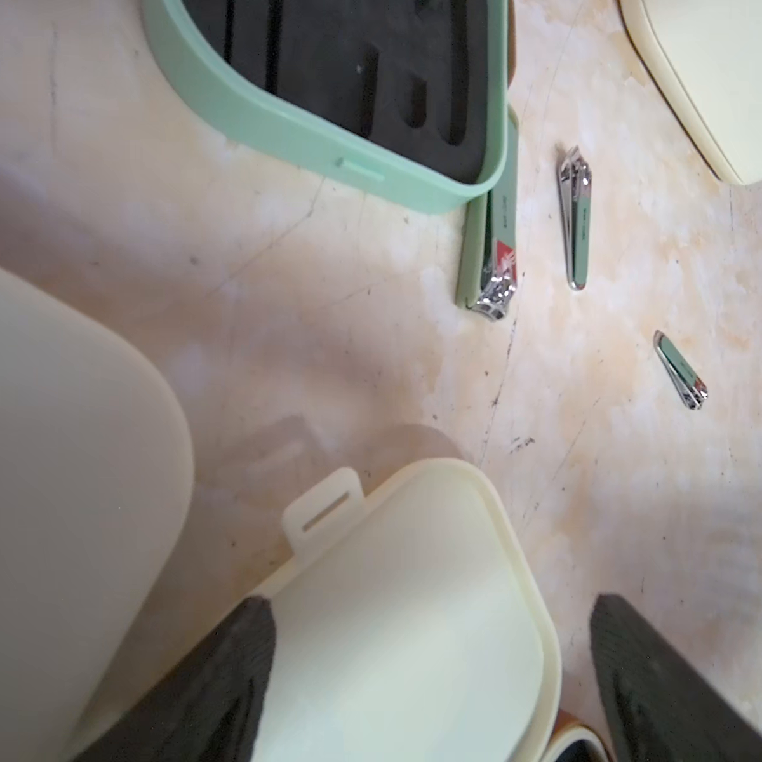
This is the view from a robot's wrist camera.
**Looking at the image, are the gripper's fingertips to the left or to the right of the mint-handled clipper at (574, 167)?**
left

**From the camera's view, does the lid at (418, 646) sit to the right or to the left of the mint-handled clipper?**
left

**The lid is fixed. To meet it, should the mint-handled clipper go farther from the camera or closer to the camera? Reply with one of those two words.**
closer

**With the mint-handled clipper as the fixed target, is the lid moved down or up in the image?**
up

